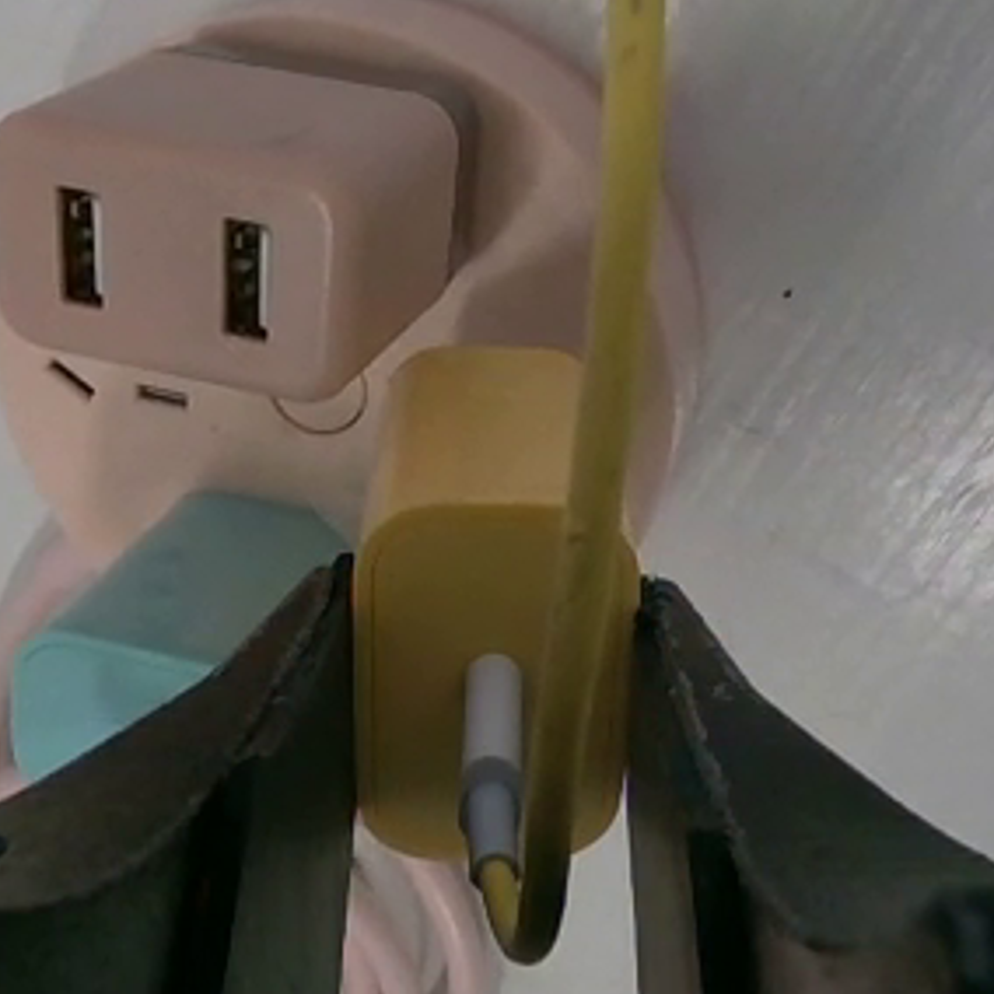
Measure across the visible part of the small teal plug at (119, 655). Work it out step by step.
Actual size ≈ 4.8 cm
Edge pixels: (14, 752), (283, 507)
Size in pixels = √((283 - 14)² + (752 - 507)²) = 364 px
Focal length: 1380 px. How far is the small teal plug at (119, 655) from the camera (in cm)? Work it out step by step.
Distance = focal length × actual size / size in pixels = 1380 × 4.8 / 364 = 18.2 cm
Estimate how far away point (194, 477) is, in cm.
19.8
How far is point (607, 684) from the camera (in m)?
0.132
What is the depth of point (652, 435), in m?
0.197
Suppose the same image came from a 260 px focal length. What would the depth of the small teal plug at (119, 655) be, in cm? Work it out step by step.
Distance = focal length × actual size / size in pixels = 260 × 4.8 / 364 = 3.4 cm
